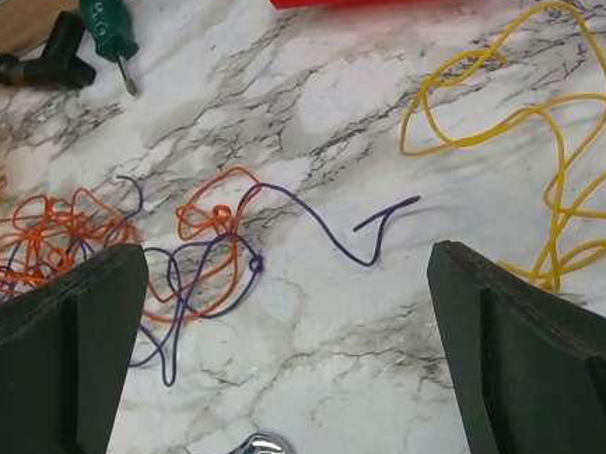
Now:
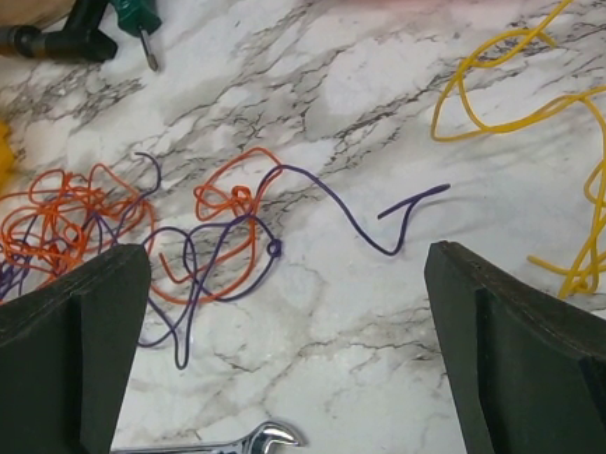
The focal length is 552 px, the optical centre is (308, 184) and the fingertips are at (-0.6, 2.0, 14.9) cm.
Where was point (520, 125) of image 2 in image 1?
[483, 138]
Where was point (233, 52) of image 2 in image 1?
[209, 75]
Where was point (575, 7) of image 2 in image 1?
[531, 25]
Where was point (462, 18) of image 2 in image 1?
[427, 37]
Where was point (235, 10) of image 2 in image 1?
[210, 34]
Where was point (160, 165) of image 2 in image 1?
[141, 187]
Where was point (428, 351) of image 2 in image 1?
[407, 356]
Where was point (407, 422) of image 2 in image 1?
[390, 426]
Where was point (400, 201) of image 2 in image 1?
[375, 214]
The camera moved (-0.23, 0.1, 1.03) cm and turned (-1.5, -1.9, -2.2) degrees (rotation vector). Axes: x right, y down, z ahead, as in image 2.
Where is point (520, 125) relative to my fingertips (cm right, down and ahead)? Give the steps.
Match in image 1: (483, 138)
Lens distortion: small, but the shift is too small to rely on once the turn is undone
Estimated depth ≈ 24.0 cm
Right of the camera = (x - centre x) × depth / focal length = (520 - 308) × 24.0 / 552 = 9.2 cm
Down from the camera = (y - centre y) × depth / focal length = (125 - 184) × 24.0 / 552 = -2.6 cm
Offset = (right, down, depth) - fingertips = (9.2, -2.6, 24.0) - (-0.6, 2.0, 14.9) = (9.8, -4.6, 9.1) cm
Would closing now pinch that exact spot? no
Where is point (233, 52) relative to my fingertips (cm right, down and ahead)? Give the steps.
Match in image 1: (209, 75)
Lens distortion: small
Without the rotation = (209, 75) rotated by (1.5, 1.9, 2.2) degrees = (232, 57)
Disparity in y = 57 - 52 = 5 px, too small to triangulate
Estimated depth ≈ 34.4 cm
Right of the camera = (x - centre x) × depth / focal length = (233 - 308) × 34.4 / 552 = -4.7 cm
Down from the camera = (y - centre y) × depth / focal length = (52 - 184) × 34.4 / 552 = -8.2 cm
Offset = (right, down, depth) - fingertips = (-4.7, -8.2, 34.4) - (-0.6, 2.0, 14.9) = (-4.1, -10.2, 19.5) cm
Would closing now pinch that exact spot? no
